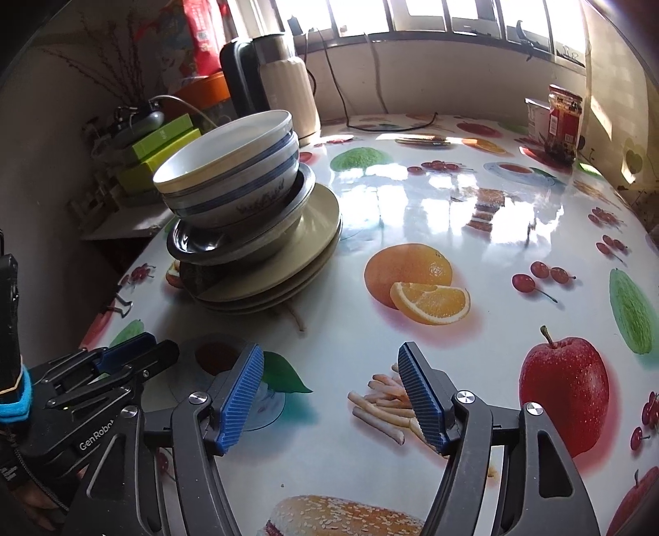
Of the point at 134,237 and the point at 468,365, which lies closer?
the point at 468,365

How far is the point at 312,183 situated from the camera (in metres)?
0.168

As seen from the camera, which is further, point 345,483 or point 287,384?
point 287,384

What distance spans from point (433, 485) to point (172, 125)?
65.4 cm

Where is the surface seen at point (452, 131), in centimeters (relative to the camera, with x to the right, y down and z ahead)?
(22.8, -27.5, 37.1)

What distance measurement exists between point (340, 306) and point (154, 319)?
18.4 cm

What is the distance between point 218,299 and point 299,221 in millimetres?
84

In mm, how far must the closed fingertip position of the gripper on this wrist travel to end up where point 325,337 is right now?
29

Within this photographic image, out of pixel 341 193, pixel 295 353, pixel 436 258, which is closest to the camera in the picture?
pixel 295 353

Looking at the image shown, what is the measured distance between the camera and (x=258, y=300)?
15.8cm

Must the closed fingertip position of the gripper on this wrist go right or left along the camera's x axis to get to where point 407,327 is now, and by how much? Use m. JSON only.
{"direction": "right", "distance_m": 0.047}

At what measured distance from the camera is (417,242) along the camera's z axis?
0.644 ft

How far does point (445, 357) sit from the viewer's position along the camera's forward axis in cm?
13.1

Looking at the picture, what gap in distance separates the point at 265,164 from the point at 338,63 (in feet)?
1.918

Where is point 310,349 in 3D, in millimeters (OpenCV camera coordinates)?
(-11, 43, 155)

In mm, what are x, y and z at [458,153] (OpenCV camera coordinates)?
(186, -182, 298)

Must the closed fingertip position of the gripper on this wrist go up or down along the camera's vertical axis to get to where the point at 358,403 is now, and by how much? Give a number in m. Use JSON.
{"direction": "down", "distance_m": 0.030}

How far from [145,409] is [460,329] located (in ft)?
0.780

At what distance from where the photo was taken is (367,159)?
0.321 m

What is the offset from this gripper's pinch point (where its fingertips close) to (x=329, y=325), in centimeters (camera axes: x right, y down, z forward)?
(-0.1, -0.7, 3.4)

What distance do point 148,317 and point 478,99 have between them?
29.41 inches

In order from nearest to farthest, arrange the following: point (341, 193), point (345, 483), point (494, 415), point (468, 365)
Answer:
point (494, 415), point (345, 483), point (468, 365), point (341, 193)

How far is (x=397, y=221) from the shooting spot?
219mm

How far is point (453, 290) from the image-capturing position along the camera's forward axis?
15.9 centimetres

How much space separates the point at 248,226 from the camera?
0.163m

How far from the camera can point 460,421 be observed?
0.065m
